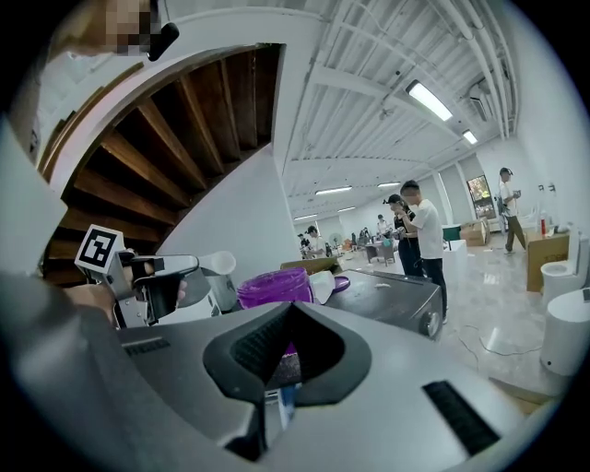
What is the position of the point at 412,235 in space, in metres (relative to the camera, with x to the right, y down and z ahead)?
(1.513, 0.021, 1.486)

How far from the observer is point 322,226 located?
4764 mm

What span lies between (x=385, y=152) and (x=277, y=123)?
2866mm

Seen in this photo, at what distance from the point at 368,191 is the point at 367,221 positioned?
1036 mm

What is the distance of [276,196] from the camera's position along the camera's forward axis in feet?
5.861

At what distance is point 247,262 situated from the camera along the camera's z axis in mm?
1583

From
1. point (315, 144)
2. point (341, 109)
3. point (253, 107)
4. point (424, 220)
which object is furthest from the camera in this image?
point (315, 144)

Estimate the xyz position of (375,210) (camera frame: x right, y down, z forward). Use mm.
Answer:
(2745, -795, 4339)

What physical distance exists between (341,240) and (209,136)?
15.704 feet

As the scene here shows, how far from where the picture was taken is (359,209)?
4612 mm

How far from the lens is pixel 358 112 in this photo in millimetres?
1497

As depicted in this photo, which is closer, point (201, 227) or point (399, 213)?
point (201, 227)

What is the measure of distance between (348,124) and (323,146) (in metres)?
0.577

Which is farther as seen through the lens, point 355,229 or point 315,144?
point 355,229

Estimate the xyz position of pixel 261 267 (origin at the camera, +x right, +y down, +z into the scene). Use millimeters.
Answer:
(-410, 410, 1626)

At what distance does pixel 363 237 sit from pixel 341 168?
2424 mm

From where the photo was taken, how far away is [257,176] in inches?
67.67

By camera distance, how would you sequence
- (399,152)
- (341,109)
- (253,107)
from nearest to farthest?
1. (253,107)
2. (341,109)
3. (399,152)

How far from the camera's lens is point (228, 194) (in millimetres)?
1573

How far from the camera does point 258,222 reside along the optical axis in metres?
1.675

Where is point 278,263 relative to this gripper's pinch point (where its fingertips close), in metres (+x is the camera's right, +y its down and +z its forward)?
(-0.198, 0.312, 1.594)

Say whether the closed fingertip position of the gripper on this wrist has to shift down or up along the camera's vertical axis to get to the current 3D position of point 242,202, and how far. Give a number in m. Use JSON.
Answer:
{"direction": "up", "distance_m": 0.442}

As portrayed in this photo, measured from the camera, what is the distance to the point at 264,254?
65.18 inches

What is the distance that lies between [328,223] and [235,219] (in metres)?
3.784

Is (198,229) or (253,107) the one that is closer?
(253,107)

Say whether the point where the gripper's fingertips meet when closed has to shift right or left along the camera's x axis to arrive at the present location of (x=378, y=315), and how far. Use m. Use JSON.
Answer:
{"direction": "right", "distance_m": 0.217}

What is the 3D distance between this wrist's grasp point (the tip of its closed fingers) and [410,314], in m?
0.337
